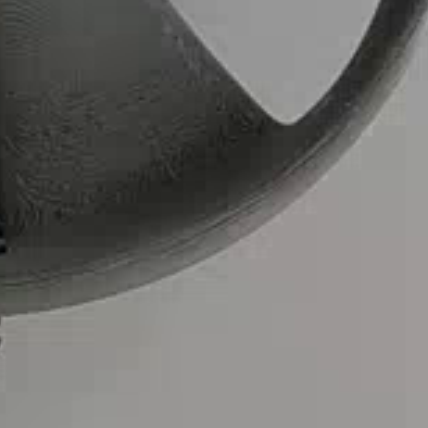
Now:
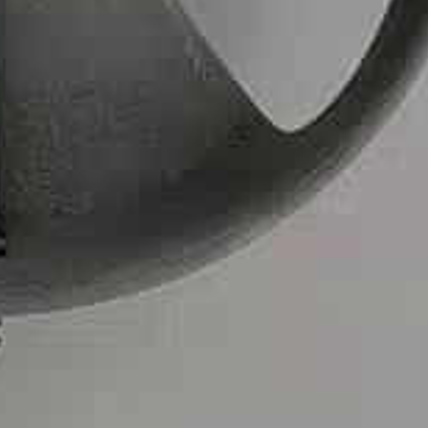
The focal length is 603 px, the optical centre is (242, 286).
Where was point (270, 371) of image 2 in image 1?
[236, 339]
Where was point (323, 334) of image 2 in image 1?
[279, 309]
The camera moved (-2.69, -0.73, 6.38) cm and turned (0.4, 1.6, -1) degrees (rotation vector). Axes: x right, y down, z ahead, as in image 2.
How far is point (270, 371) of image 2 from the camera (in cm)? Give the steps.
Match in image 1: (236, 339)
Lens distortion: small
Corrected for the turn = (236, 339) rotated by (-0.4, -1.6, 1) degrees = (218, 343)
Disparity in x = 218 - 270 = -52 px
Pixels from centre = 218 - 242 = -24 px
Depth = (focal length * move right - pixels from centre * move ahead) / disparity = (603 * (-2.69) - (-24) * 6.38) / (-52) = (-1622.07 - (-153.12)) / (-52) = -1468.95 / (-52) = 28.2 cm
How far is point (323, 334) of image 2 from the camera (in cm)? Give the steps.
Match in image 1: (279, 309)
Lens distortion: small
Corrected for the turn = (279, 309) rotated by (-0.4, -1.6, 1) degrees = (262, 314)
Disparity in x = 262 - 323 = -61 px
Pixels from centre = 262 - 242 = 20 px
Depth = (focal length * move right - pixels from centre * move ahead) / disparity = (603 * (-2.69) - 20 * 6.38) / (-61) = (-1622.07 - 127.6) / (-61) = -1749.67 / (-61) = 28.7 cm
